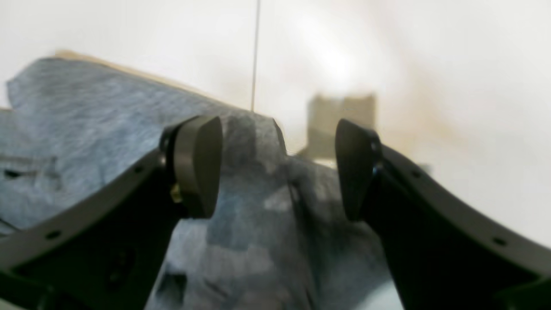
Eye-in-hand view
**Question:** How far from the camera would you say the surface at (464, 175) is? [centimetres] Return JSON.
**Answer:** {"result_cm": 13.9}

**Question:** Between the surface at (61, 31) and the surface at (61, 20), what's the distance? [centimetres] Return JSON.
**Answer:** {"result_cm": 0.7}

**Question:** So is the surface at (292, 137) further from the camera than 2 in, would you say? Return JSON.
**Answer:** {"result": true}

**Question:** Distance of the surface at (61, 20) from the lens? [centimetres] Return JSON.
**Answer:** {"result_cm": 16.1}

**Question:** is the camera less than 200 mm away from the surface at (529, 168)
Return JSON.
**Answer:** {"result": true}

